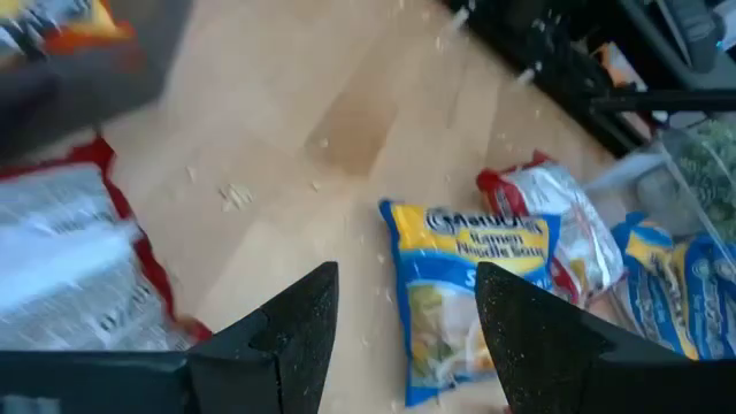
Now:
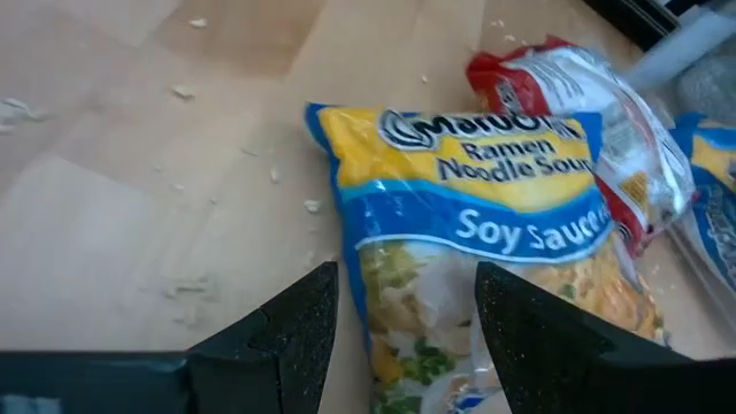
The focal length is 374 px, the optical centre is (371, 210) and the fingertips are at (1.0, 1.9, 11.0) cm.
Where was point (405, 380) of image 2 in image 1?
[430, 358]
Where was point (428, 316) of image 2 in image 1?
[444, 326]
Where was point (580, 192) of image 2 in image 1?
[534, 268]
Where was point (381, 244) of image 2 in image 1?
[421, 285]
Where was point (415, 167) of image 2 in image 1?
[443, 244]
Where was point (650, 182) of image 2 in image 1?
[587, 264]
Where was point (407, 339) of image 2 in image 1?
[432, 337]
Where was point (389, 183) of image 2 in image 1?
[427, 252]
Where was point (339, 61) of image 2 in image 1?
[398, 167]
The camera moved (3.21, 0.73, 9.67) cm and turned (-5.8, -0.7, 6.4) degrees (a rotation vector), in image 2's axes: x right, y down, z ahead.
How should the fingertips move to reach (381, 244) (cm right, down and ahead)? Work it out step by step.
In image 1: (421, 285)
Lens distortion: small
Without the rotation = (421, 285) rotated by (5.8, 0.7, -6.4) degrees = (431, 240)
Shift in x = 431 - 381 = 50 px
Pixels from centre = 431 - 371 = 60 px
Depth = (focal length * move right - pixels from centre * move ahead) / shift = (374 * 3.21 - 60 * 9.67) / 50 = (1200.54 - 580.2) / 50 = 620.34 / 50 = 12.4 cm
Right of the camera = (x - centre x) * depth / focal length = (381 - 371) * 12.4 / 374 = 0.3 cm
Down from the camera = (y - centre y) * depth / focal length = (244 - 210) * 12.4 / 374 = 1.1 cm
From the fingertips = (right, down, depth) - fingertips = (0.3, 1.1, 12.4) - (1.0, 1.9, 11.0) = (-0.7, -0.8, 1.4) cm
If I closed now, would that point be between the fingertips? no
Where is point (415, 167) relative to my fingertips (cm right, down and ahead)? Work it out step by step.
In image 1: (443, 244)
Lens distortion: small
Without the rotation = (443, 244) rotated by (5.8, 0.7, -6.4) degrees = (449, 198)
Shift in x = 449 - 415 = 34 px
Pixels from centre = 449 - 371 = 78 px
Depth = (focal length * move right - pixels from centre * move ahead) / shift = (374 * 3.21 - 78 * 9.67) / 34 = (1200.54 - 754.26) / 34 = 446.28 / 34 = 13.1 cm
Right of the camera = (x - centre x) * depth / focal length = (415 - 371) * 13.1 / 374 = 1.5 cm
Down from the camera = (y - centre y) * depth / focal length = (167 - 210) * 13.1 / 374 = -1.5 cm
From the fingertips = (right, down, depth) - fingertips = (1.5, -1.5, 13.1) - (1.0, 1.9, 11.0) = (0.5, -3.4, 2.1) cm
If I closed now, would that point be between the fingertips? no
